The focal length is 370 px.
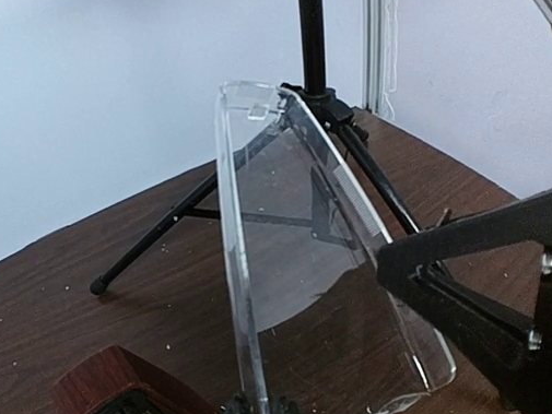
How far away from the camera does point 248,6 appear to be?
1.687ft

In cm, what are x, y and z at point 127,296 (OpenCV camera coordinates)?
(-17.6, 10.5, 40.2)

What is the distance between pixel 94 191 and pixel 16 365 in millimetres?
289

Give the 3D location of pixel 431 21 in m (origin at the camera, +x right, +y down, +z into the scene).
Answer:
(0.270, -0.323, 0.546)

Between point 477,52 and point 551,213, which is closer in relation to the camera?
point 551,213

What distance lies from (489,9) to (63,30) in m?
0.604

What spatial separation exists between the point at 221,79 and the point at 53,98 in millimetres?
259

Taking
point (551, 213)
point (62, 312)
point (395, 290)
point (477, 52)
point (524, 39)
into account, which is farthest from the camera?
point (477, 52)

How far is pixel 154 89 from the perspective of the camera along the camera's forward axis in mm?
506

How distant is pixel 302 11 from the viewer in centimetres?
25.9

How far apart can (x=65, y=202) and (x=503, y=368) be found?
1.892 ft

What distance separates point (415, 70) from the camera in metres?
0.628

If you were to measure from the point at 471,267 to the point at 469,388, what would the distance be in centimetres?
15.5

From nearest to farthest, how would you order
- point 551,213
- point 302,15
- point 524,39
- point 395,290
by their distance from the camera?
point 551,213 < point 395,290 < point 302,15 < point 524,39

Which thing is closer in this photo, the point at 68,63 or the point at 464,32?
the point at 68,63

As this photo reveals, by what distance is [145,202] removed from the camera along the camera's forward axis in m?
0.540

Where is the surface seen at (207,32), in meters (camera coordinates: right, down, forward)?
(-0.100, -0.264, 0.504)

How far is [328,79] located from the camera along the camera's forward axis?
2.194 feet

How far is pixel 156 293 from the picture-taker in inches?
15.91

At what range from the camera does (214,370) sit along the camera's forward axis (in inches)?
12.78

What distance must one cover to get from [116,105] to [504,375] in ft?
1.757

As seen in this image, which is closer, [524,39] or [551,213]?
[551,213]

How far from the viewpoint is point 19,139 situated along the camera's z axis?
0.421 metres
